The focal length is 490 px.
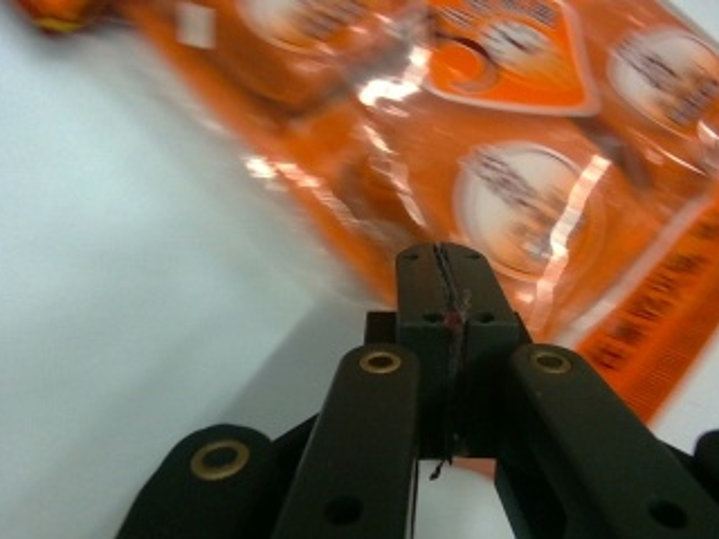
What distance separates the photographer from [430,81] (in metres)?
0.119

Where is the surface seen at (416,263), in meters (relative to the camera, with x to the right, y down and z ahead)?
(0.011, -0.001, 0.093)

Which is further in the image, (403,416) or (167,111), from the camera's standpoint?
(167,111)

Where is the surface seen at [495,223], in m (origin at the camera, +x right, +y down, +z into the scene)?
(0.032, -0.011, 0.112)

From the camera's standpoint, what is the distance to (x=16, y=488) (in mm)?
103

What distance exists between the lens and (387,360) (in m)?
0.073

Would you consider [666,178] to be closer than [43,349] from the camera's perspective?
No

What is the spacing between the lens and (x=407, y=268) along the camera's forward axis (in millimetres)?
92

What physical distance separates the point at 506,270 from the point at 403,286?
0.111 feet

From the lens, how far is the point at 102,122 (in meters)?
0.131

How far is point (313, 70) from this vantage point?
0.370 ft

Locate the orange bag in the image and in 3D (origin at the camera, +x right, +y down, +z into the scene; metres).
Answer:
(522, 169), at (0.041, -0.025, 0.119)

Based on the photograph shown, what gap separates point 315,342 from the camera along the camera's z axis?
11.9 cm

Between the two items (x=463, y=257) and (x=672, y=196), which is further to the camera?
(x=672, y=196)

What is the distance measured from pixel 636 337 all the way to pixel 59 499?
126mm

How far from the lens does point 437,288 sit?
85mm

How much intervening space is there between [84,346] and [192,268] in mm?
29

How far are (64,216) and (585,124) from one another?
0.445 ft
